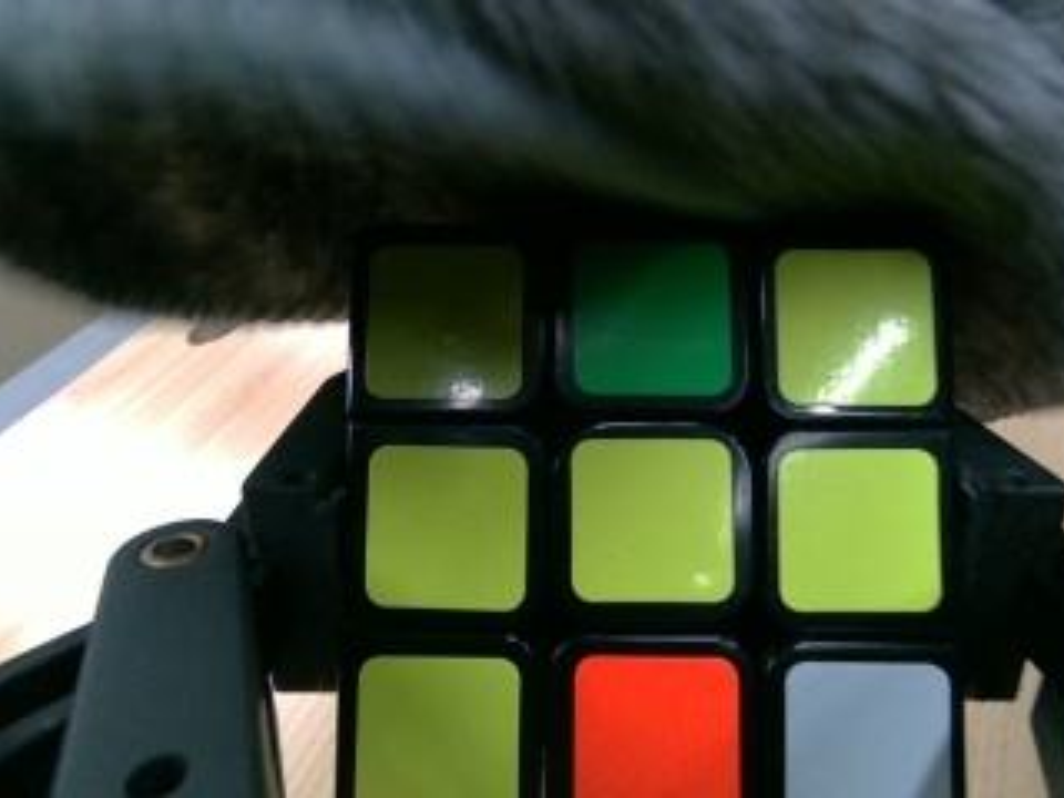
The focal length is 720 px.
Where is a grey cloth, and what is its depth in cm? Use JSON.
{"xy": [769, 114], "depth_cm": 7.3}
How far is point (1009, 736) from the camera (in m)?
0.174
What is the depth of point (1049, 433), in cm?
23.5
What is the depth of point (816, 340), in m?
0.074
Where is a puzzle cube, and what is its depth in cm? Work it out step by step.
Position in the image: (653, 513)
Endpoints: (347, 513), (949, 513)
Size in the image = 949 - 347 = 602 px
Real size ≈ 6.1 cm
Depth = focal length * real size / size in the image = 720 * 6.1 / 602 = 7.3 cm
